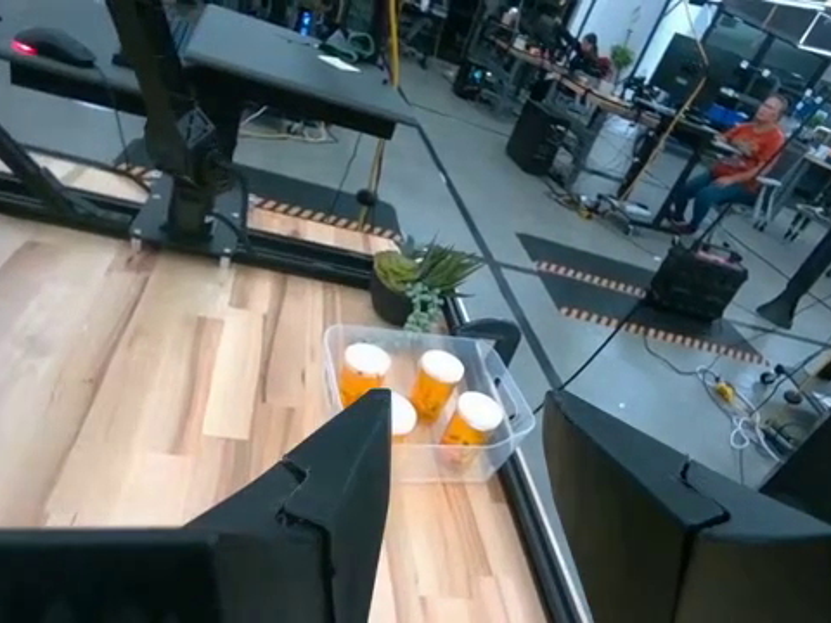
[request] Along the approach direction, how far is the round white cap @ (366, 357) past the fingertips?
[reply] 40.7 cm
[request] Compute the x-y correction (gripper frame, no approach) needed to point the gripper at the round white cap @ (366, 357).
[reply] Left: 6.6 cm / down: 17.7 cm
